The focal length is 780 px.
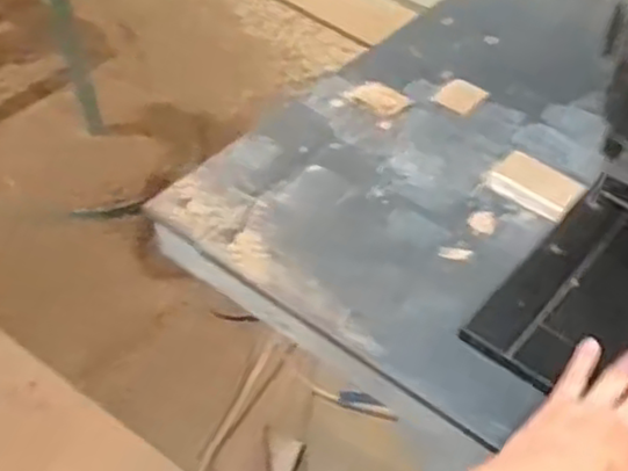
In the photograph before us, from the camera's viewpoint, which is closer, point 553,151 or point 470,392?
point 470,392

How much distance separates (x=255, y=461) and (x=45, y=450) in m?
0.584

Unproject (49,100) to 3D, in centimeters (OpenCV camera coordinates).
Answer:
(-61.5, -31.1, 190.9)

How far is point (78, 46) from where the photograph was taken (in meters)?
2.121

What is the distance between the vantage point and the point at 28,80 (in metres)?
1.909

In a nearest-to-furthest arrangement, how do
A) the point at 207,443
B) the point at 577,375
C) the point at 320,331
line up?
the point at 577,375 < the point at 320,331 < the point at 207,443

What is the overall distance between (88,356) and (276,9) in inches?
43.54

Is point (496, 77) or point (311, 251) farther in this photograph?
point (496, 77)

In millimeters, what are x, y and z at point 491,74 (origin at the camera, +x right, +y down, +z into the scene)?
(172, -153, 758)

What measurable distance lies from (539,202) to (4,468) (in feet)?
1.759

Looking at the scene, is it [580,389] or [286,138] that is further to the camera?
[286,138]

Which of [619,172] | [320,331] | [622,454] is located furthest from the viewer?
[619,172]

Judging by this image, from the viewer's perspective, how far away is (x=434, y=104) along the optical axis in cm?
71.4

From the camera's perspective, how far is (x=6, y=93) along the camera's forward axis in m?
1.866

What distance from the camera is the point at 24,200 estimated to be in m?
1.898

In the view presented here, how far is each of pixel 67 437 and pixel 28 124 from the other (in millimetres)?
1313

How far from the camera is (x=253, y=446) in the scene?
128.7 centimetres

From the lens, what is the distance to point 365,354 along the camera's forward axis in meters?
0.528

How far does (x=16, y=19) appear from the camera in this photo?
2080 mm

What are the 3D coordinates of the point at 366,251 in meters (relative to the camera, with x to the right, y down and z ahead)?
(0.041, 0.013, 0.594)

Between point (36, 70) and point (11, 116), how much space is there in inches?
4.95

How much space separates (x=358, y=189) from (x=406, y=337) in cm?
15.7

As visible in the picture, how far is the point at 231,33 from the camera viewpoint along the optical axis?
2.016 m
